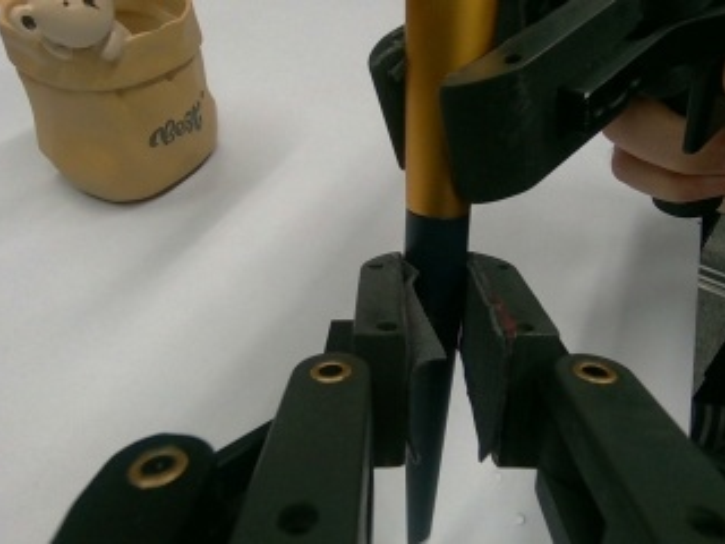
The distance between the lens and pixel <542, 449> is 0.07 m.
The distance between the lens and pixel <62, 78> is 0.20 m.
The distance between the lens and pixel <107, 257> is 0.23 m.
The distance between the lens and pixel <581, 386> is 0.07 m.
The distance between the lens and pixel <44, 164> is 0.27 m.
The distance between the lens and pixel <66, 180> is 0.26 m.
